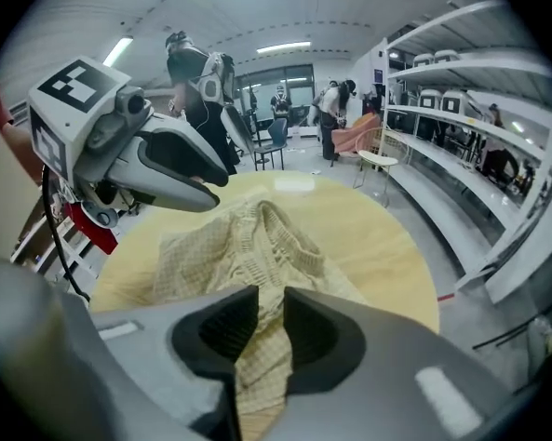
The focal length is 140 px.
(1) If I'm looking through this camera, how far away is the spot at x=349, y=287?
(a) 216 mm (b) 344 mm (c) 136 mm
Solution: (c)
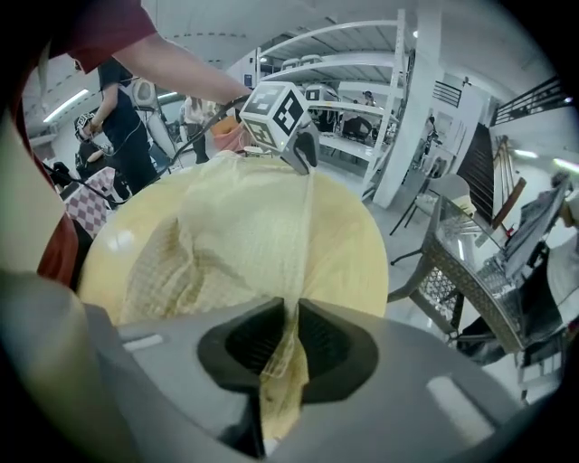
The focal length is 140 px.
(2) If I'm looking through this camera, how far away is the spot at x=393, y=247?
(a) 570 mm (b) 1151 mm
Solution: (b)
